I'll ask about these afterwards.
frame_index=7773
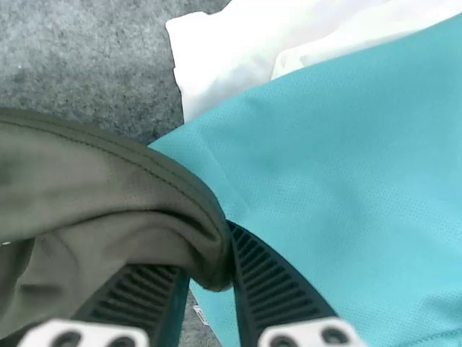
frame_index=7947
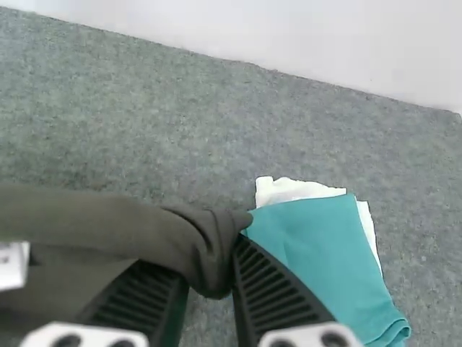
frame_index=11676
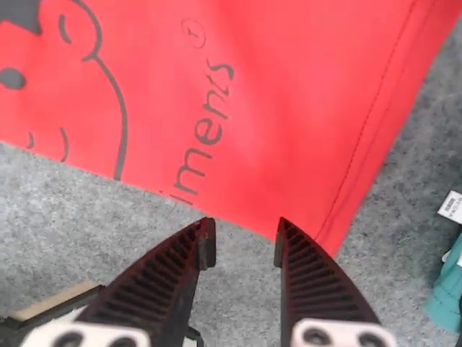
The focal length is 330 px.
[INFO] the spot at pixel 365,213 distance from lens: 0.171 m
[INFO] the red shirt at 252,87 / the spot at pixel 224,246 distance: 0.085 m
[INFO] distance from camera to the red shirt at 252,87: 0.145 m
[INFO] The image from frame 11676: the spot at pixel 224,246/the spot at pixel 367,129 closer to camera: the spot at pixel 367,129
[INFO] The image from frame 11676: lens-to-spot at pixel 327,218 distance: 0.169 m
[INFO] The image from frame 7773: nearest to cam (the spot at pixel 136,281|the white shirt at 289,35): the spot at pixel 136,281
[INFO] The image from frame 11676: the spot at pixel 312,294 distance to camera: 0.089 m
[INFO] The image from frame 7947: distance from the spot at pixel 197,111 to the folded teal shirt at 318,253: 0.231 m
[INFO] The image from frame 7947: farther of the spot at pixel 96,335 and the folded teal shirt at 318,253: the folded teal shirt at 318,253
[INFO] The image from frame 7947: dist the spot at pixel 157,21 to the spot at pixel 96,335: 0.467 m
